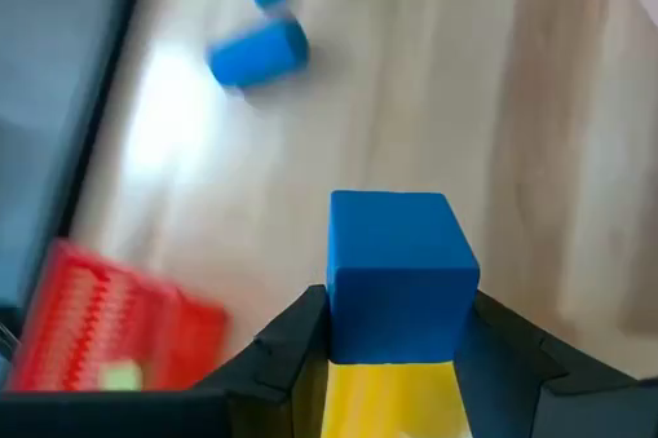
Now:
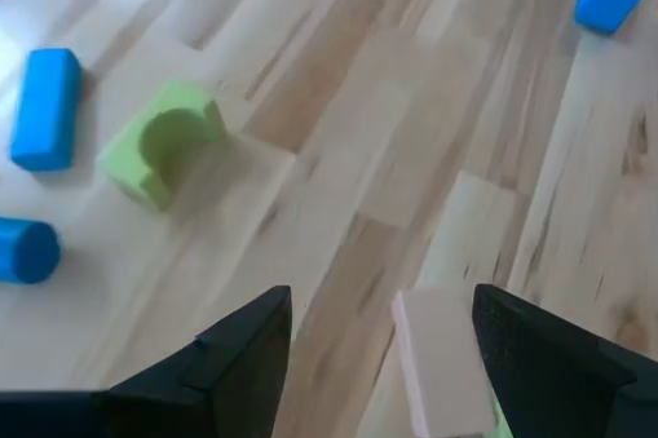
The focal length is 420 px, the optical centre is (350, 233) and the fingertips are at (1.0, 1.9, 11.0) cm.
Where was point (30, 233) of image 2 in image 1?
[290, 26]
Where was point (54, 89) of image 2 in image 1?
out of view
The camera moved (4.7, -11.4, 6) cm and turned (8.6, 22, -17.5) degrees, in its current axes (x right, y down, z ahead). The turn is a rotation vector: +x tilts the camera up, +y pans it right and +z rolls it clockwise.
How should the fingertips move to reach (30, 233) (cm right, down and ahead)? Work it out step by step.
In image 1: (290, 26)
Lens distortion: small
Corrected for the turn = (290, 26) rotated by (-8.6, -22, 17.5) degrees = (182, 49)
Shift in y = 49 - 233 = -184 px
Pixels from centre = 49 - 233 = -184 px
Depth = (focal length * move down - pixels from centre * move ahead) / shift = (420 * (-11.4) - (-184) * 6) / (-184) = (-4788 - (-1104)) / (-184) = -3684 / (-184) = 20.0 cm
Right of the camera ~ -15.4 cm
Down from the camera ~ 0.0 cm
Offset = (right, down, depth) - fingertips = (-15.4, 0.0, 20.0) - (1.0, 1.9, 11.0) = (-16.4, -1.9, 9.0) cm
Would closing now pinch that exact spot? no
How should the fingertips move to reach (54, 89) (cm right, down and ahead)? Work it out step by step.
In image 1: out of view, so can't triangulate
Estimated depth ~ 23.6 cm
Right of the camera ~ -16.8 cm
Down from the camera ~ -8.2 cm
Offset = (right, down, depth) - fingertips = (-16.8, -8.2, 23.6) - (1.0, 1.9, 11.0) = (-17.8, -10.1, 12.6) cm
Would closing now pinch that exact spot? no
